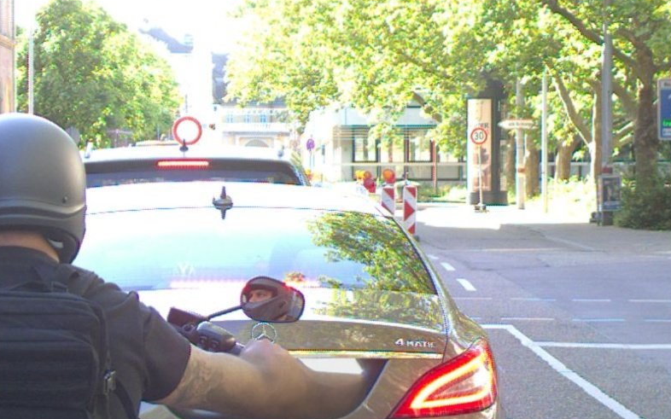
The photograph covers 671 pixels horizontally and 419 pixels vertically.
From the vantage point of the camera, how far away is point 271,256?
32.2ft

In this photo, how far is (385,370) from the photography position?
9408 millimetres

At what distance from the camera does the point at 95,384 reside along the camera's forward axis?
4.83 m

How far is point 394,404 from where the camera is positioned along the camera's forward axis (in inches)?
367

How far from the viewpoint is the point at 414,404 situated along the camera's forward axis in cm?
935

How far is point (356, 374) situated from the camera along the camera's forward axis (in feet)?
30.7
